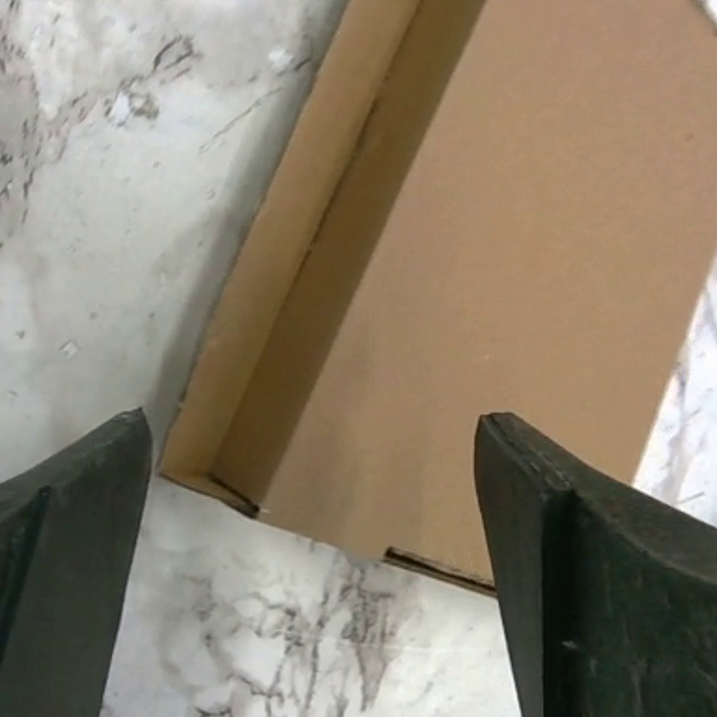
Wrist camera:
Question: For the narrower ready-made brown box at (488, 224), what's the left/right correction for the gripper? Give it in inches. Round it. Tell me briefly.
Answer: Around 2 inches right.

Question: The narrower ready-made brown box — depth? Give it in inches. Round it. Tell me briefly.
Answer: Its depth is about 8 inches.

